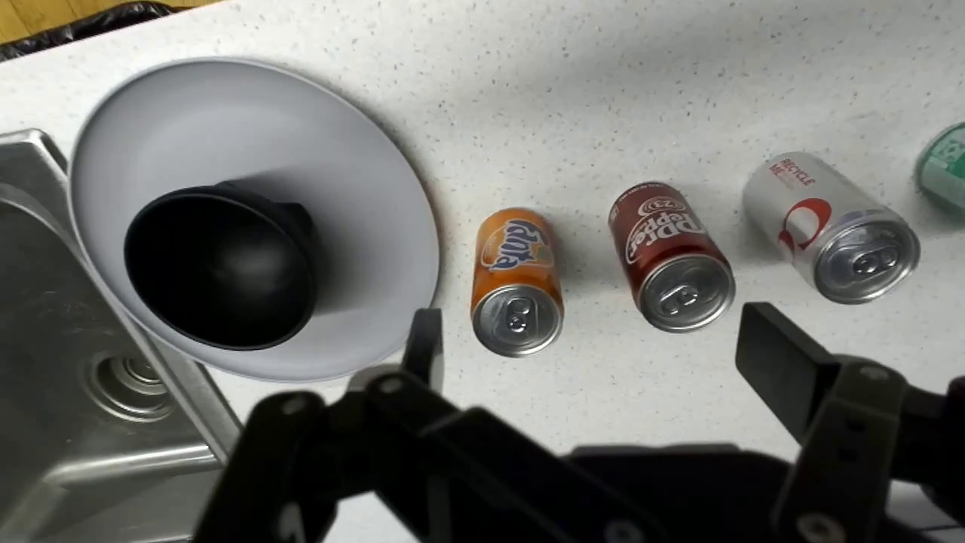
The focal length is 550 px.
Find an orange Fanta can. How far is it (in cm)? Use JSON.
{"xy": [516, 275], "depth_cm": 32.0}
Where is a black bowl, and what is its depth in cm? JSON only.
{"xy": [219, 268], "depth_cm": 39.7}
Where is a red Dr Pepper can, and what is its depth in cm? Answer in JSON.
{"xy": [666, 245], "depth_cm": 31.3}
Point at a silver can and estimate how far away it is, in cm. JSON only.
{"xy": [825, 224], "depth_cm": 30.0}
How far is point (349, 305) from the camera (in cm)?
44.3
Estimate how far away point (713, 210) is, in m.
0.399
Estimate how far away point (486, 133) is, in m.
0.374
